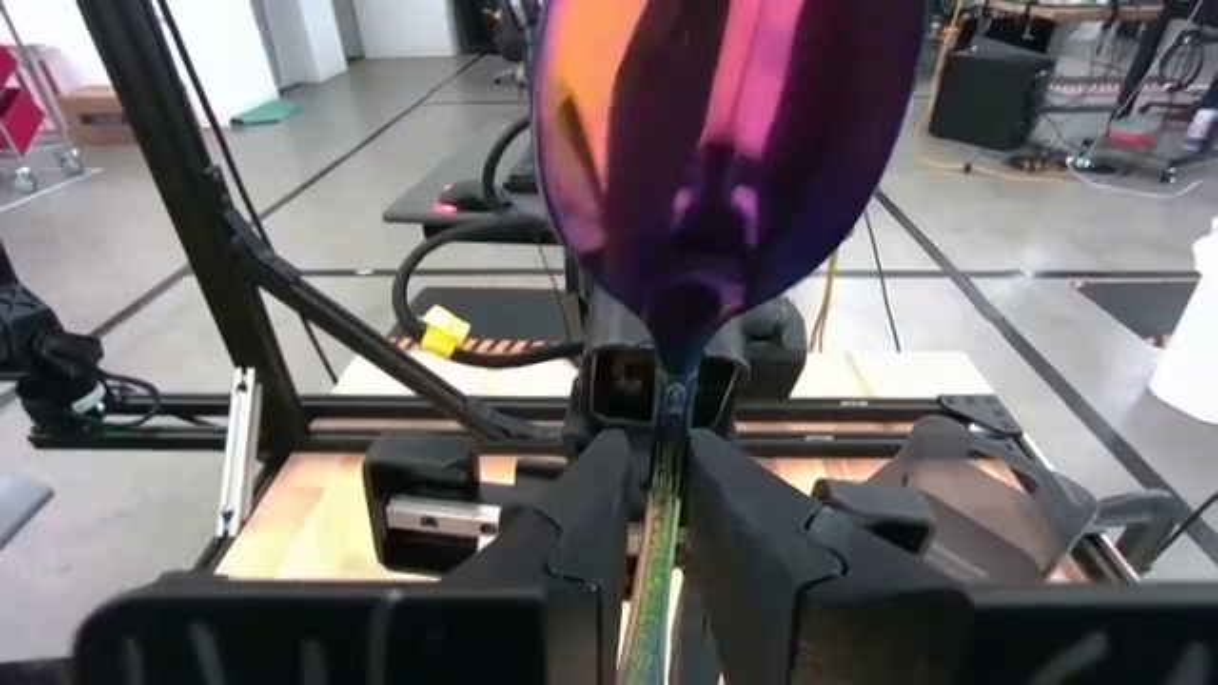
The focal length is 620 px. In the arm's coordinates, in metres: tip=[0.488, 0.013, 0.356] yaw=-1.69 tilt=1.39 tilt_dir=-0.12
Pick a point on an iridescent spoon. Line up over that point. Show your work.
Iridescent spoon: at (720, 105)
Spot straight below the gripper: (667, 449)
Error right in the image ≈ 0.005 m
Error up in the image ≈ 0.000 m
Image right, in the arm's axes = (cos(yaw), sin(yaw)) = (cos(-1.69), sin(-1.69)) = (-0.119, -0.993)
Image up, in the arm's axes = (-sin(yaw), cos(yaw)) = (0.993, -0.119)
Move = error right × image right + error up × image up = 0.005 × (-0.119, -0.993) + 0.000 × (0.993, -0.119) = (-0.001, -0.005) m
Target = tip + move = (0.488, 0.013) + (-0.001, -0.005) = (0.487, 0.008) m
Length of the move = √((-0.001)² + (-0.005)²) = 0.005 m
Already lined up (within 0.02 m)? 0.005 < 0.02, so yes
